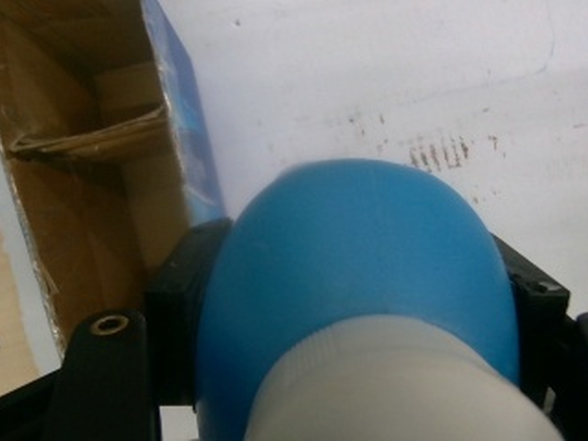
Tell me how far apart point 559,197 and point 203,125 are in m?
0.385

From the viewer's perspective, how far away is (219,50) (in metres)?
0.397

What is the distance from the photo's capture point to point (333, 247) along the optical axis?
0.072 meters

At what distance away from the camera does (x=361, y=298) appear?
0.067 m

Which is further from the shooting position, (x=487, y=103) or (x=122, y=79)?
(x=487, y=103)

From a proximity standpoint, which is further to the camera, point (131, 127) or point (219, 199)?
point (219, 199)

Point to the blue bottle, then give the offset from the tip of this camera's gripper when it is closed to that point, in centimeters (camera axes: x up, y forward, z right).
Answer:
[355, 267], offset (-0.1, -4.4, 0.1)

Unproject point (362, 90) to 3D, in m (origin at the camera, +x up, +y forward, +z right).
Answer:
(0.133, 0.410, 0.071)

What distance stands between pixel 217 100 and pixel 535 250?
0.376 metres

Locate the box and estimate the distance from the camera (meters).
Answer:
(78, 173), 0.309 meters

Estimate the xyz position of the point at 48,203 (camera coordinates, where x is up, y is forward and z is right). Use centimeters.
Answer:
(1.2, 26.5, -16.4)

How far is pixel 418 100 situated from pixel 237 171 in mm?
201

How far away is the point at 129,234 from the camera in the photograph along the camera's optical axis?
0.380 meters

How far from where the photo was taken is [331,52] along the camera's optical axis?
0.405 meters

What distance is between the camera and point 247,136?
1.329ft

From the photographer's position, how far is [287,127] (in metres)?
0.407

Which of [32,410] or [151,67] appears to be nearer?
[32,410]

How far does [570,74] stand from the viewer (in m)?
0.423

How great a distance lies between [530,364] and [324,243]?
4.9 cm
